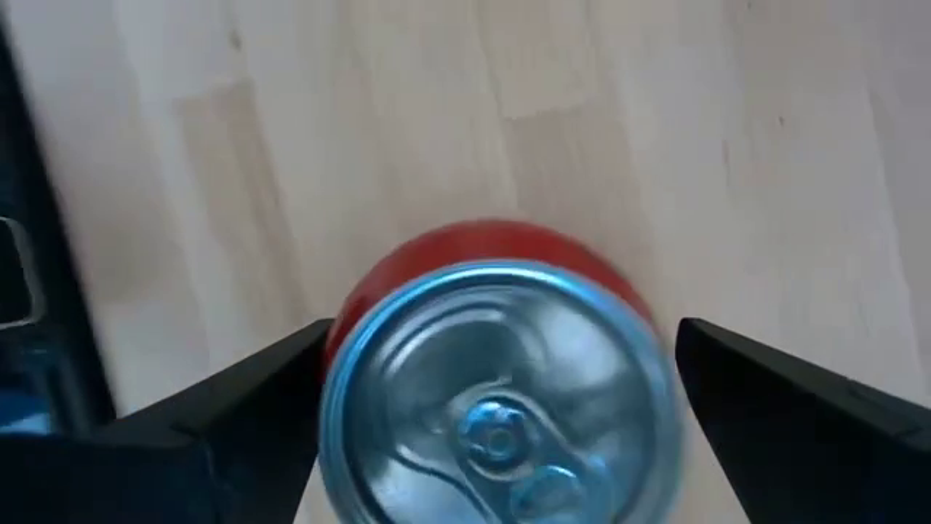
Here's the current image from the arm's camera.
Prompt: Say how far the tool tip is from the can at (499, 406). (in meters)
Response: Close to 0.021 m.

